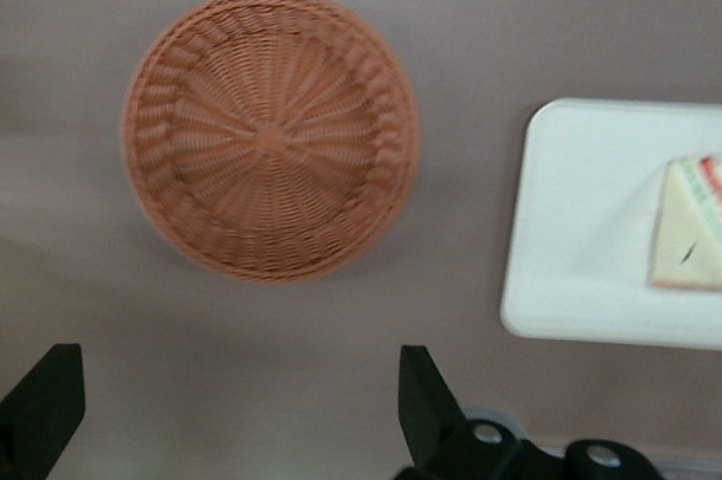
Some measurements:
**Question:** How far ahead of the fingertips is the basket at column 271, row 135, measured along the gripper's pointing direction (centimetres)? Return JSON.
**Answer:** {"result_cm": 42.1}

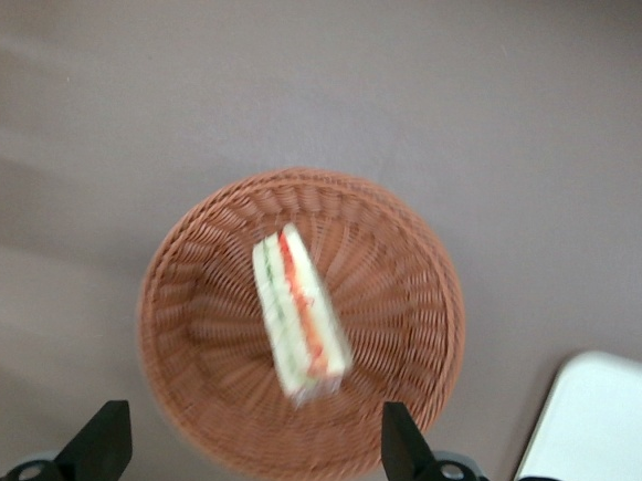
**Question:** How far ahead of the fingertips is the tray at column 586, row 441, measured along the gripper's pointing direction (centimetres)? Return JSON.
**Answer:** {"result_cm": 25.6}

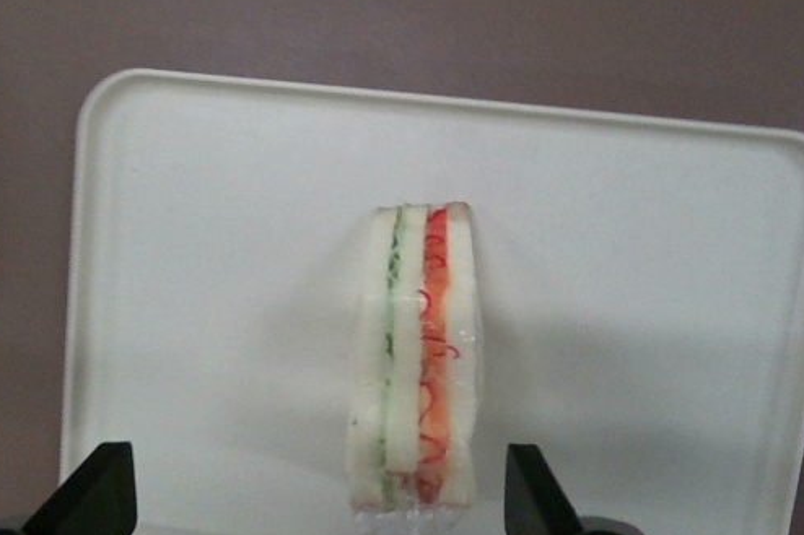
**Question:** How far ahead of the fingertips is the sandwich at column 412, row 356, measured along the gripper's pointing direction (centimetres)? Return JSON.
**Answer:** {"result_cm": 10.1}

